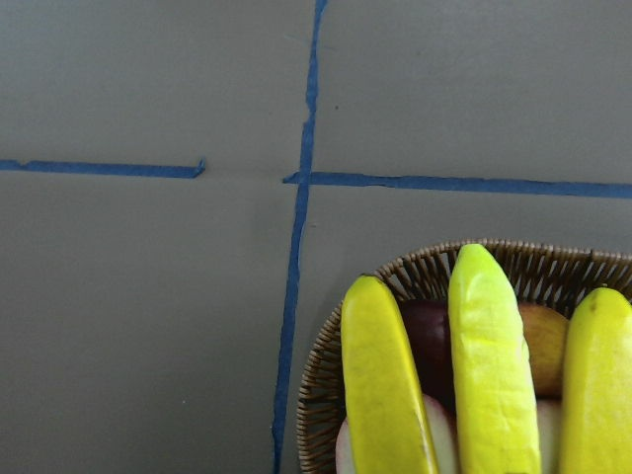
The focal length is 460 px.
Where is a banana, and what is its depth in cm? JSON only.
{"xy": [391, 439], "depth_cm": 21.9}
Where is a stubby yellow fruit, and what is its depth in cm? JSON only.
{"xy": [497, 412], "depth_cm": 21.3}
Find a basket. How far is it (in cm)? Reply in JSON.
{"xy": [549, 276], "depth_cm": 28.7}
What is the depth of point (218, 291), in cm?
36.3
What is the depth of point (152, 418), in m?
0.361
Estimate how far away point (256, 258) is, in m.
0.359
